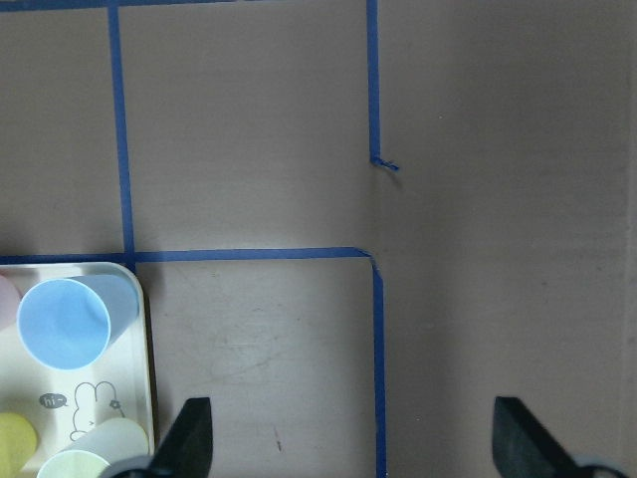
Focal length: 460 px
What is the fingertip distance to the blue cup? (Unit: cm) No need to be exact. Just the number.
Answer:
37
